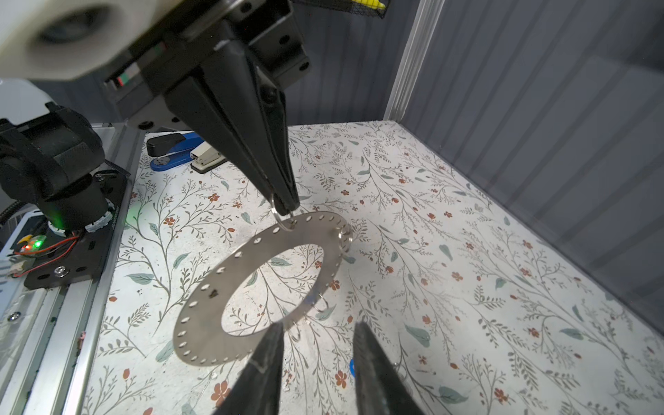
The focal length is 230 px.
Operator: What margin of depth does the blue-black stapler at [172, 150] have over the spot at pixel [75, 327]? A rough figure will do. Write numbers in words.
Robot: Twenty centimetres.
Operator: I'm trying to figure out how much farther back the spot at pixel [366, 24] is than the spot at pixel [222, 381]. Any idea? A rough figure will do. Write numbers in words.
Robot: Thirty-eight centimetres.
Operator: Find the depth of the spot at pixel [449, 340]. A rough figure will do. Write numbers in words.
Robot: Thirty centimetres.
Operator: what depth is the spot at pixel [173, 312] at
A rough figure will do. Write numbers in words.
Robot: Twenty-eight centimetres.
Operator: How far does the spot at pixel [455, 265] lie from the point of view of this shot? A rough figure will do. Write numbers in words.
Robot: Thirty-eight centimetres.
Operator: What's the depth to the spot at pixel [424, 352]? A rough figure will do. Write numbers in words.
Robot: Twenty-eight centimetres.
